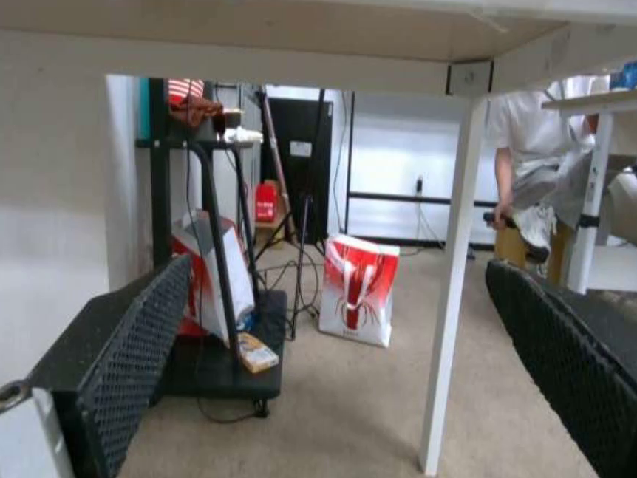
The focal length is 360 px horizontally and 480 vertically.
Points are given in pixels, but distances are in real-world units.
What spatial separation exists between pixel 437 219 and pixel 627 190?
56.10 inches

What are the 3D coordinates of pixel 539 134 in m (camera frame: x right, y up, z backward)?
(1.051, 0.373, -1.737)

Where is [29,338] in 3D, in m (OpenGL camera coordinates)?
(-0.731, -0.190, -0.875)

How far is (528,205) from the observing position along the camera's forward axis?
5.864 feet

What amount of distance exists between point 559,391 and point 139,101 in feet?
3.52

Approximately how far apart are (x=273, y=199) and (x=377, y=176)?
90.8 centimetres

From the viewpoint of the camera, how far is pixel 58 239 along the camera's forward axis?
32.94 inches

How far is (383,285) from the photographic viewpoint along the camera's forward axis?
1.40 m

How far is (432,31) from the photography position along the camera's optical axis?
1.653ft

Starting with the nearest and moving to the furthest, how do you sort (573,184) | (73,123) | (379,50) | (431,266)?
(379,50) < (73,123) < (573,184) < (431,266)

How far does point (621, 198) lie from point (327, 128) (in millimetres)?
1786

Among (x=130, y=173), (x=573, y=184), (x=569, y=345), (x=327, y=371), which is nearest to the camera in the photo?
(x=569, y=345)

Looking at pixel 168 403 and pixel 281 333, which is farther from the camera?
pixel 281 333

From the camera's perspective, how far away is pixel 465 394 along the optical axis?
1.21m

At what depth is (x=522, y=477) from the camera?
897 mm

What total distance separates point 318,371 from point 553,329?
1.20 m

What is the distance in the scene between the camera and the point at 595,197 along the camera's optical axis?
1181mm

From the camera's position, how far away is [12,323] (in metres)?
0.87

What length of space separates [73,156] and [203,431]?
60.2 cm

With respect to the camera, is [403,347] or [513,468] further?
[403,347]

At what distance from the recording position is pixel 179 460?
841 millimetres

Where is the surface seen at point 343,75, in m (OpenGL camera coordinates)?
(0.050, 0.237, -0.704)
